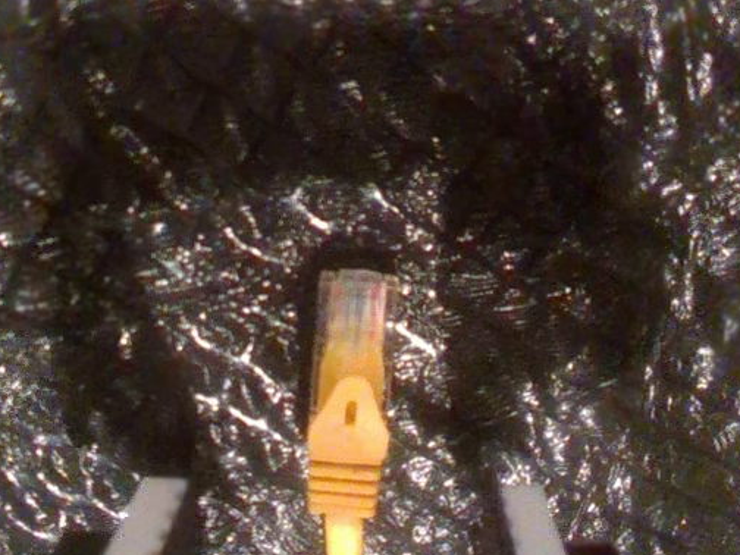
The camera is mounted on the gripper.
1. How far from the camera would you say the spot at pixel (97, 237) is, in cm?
12.9 cm.
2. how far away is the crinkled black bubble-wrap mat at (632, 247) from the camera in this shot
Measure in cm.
14.5 cm.
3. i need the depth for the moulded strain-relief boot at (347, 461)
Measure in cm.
13.2 cm.
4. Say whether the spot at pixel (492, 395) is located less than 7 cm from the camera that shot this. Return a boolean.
False
